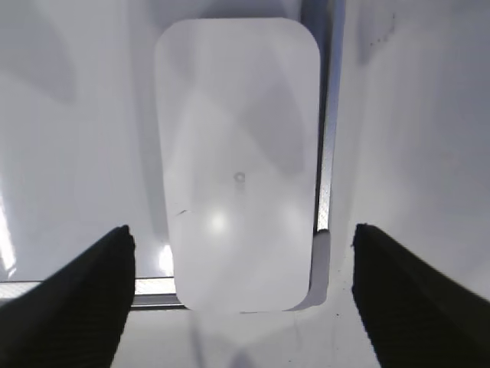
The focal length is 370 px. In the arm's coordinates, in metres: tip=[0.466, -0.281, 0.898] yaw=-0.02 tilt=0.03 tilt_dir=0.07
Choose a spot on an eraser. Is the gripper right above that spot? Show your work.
Eraser: pixel (239, 161)
Where the gripper would land: (238, 193)
Offset right in the image ≈ 0.000 m
Offset up in the image ≈ 0.014 m
Image right, in the arm's axes = (cos(yaw), sin(yaw)) = (cos(-0.02), sin(-0.02)) = (1.000, -0.020)
Image up, in the arm's axes = (-sin(yaw), cos(yaw)) = (0.020, 1.000)
Move = offset right × image right + offset up × image up = 0.000 × (1.000, -0.020) + 0.014 × (0.020, 1.000) = (0.000, 0.014) m
Target = tip + move = (0.466, -0.281) + (0.000, 0.014) = (0.466, -0.267) m
Length of the move = √(0.000² + 0.014²) = 0.014 m
Lined up (within 0.02 m)? 0.014 < 0.02, so yes
